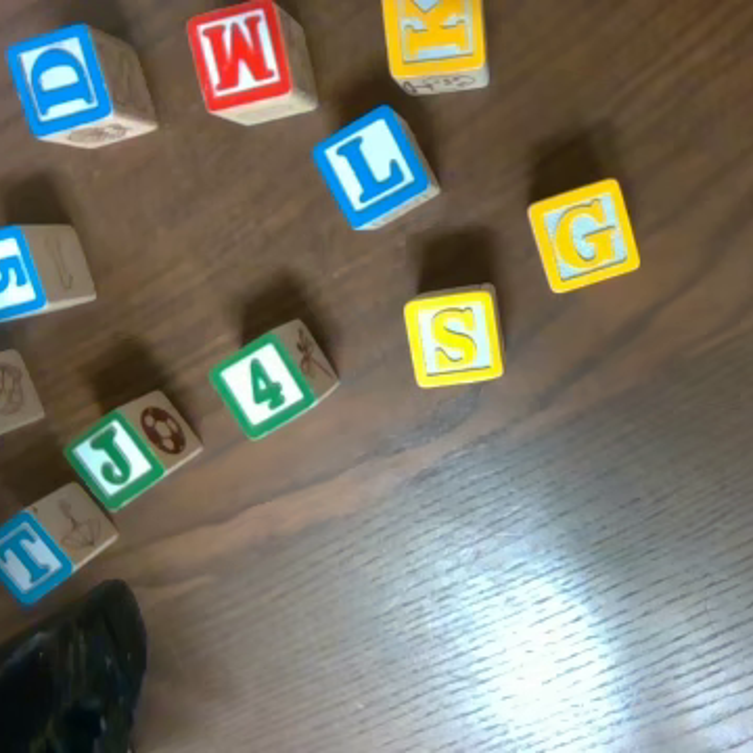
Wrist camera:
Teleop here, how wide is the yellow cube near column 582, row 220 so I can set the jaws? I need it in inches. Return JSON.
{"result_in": 1.2}
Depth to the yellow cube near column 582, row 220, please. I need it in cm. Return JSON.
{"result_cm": 21.7}
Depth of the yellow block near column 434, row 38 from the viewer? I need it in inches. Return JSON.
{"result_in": 8.3}
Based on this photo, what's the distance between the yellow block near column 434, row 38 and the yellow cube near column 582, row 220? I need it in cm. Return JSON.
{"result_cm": 7.3}
